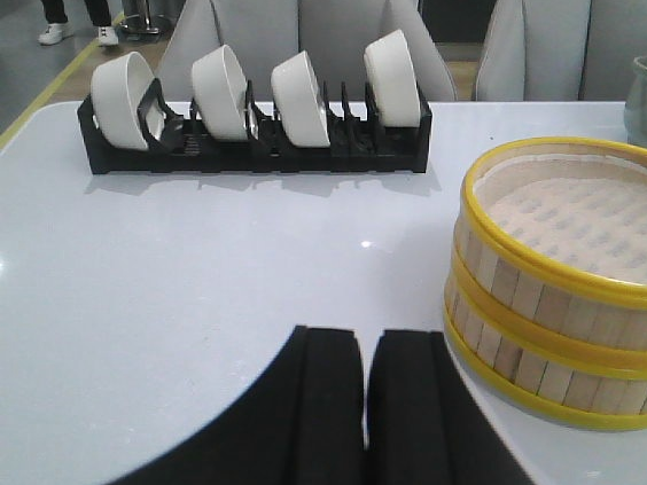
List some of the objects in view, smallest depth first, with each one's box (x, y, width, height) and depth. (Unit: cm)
1. white bowl: [91, 52, 74, 98], 62.6 cm
2. white bowl: [271, 50, 59, 98], 64.5 cm
3. white bowl: [192, 45, 56, 96], 64.5 cm
4. white bowl: [364, 30, 57, 97], 65.0 cm
5. black dish rack: [77, 78, 355, 96], 71.4 cm

